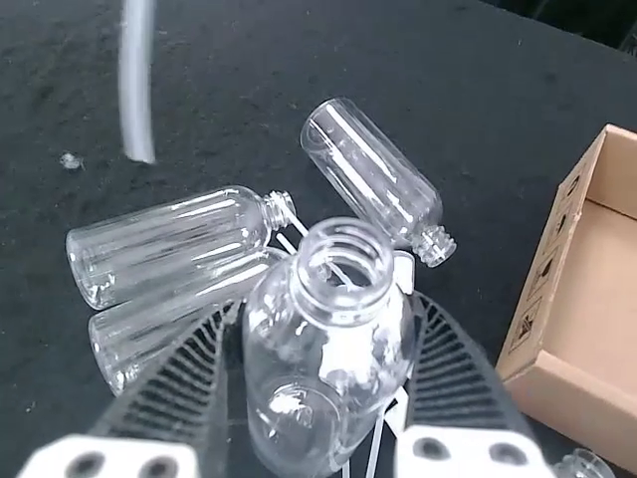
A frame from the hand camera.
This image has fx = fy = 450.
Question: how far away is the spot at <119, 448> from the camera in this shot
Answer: 7.6 centimetres

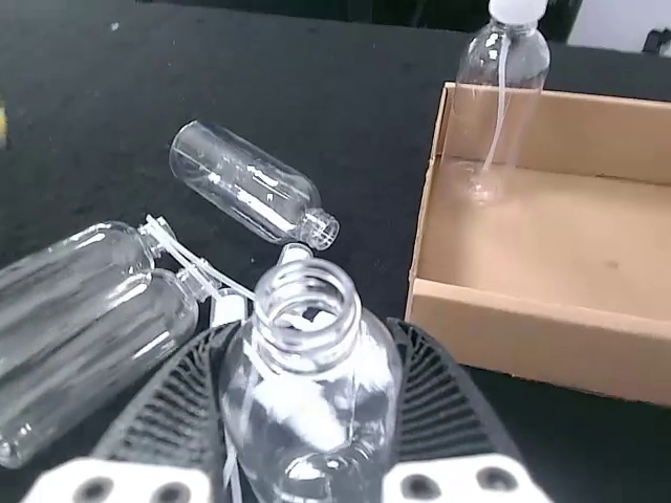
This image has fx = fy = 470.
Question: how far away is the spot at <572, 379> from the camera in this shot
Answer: 19.6 centimetres

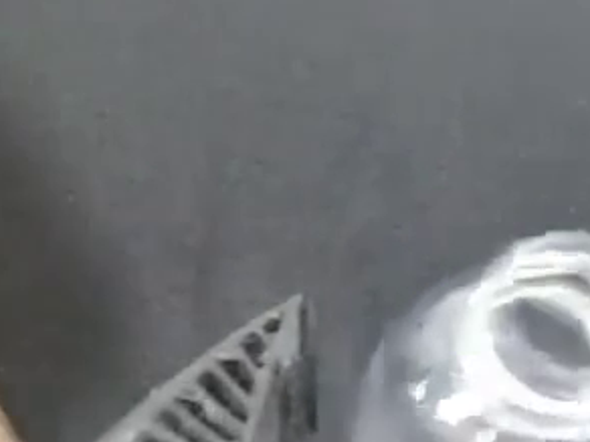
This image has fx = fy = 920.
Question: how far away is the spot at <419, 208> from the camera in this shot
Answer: 22.3 centimetres

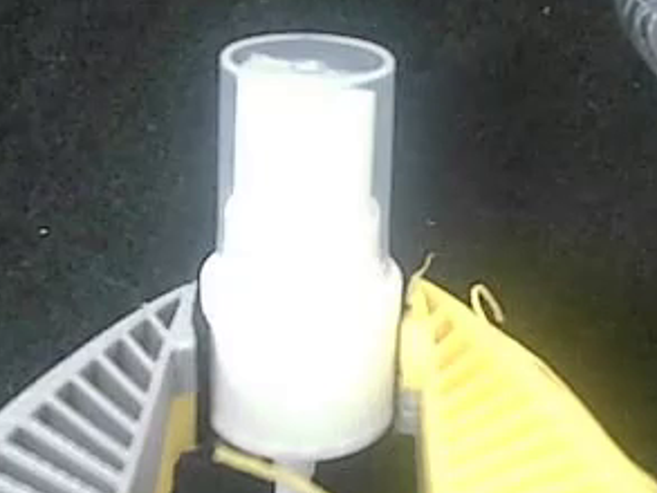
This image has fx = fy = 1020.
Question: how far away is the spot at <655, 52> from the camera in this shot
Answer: 13.2 centimetres

